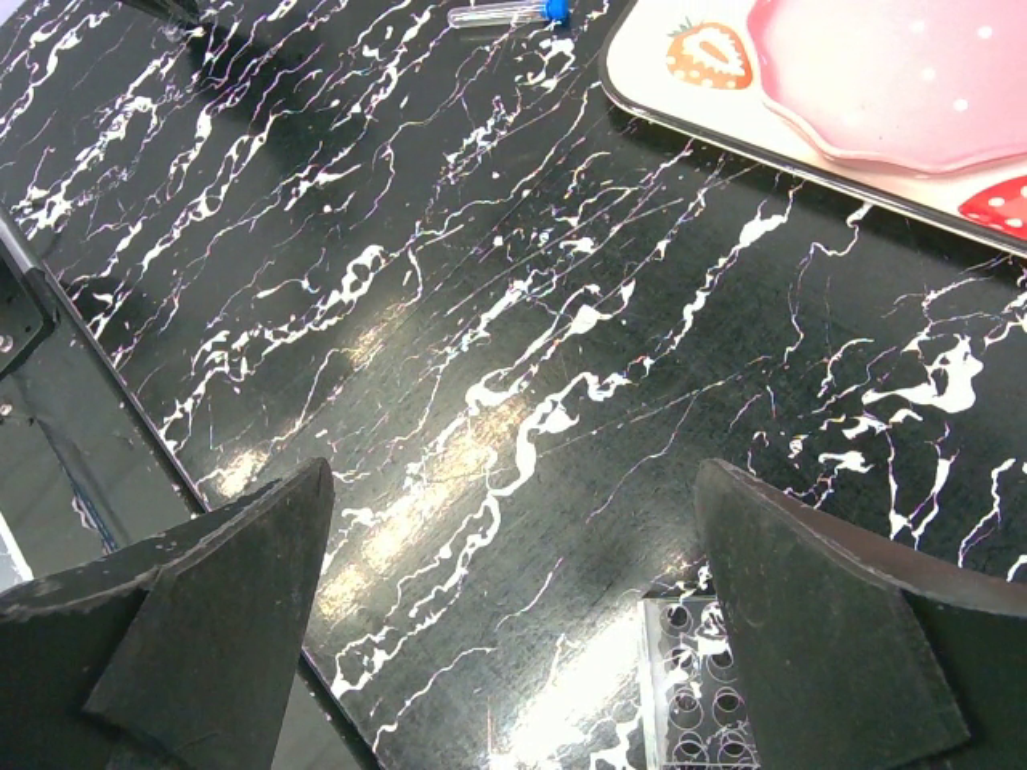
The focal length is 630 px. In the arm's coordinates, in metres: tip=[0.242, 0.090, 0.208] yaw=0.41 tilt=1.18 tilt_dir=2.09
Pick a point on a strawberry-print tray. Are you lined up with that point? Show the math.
Strawberry-print tray: pixel (886, 100)
Spot straight below the gripper: (614, 534)
Gap right in the image: about 0.161 m
Gap up in the image: about 0.223 m
Image right, in the arm's axes = (cos(yaw), sin(yaw)) = (cos(0.41), sin(0.41)) = (0.917, 0.399)
Image up, in the arm's axes = (-sin(yaw), cos(yaw)) = (-0.399, 0.917)
Move = gap right * image right + gap up * image up = 0.161 * (0.917, 0.399) + 0.223 * (-0.399, 0.917) = (0.059, 0.269) m
Goal = tip + move = (0.242, 0.090) + (0.059, 0.269) = (0.301, 0.359) m
Length of the move = sqrt(0.059^2 + 0.269^2) = 0.275 m
Lined up (within 0.02 m)? 0.275 >= 0.02, so no
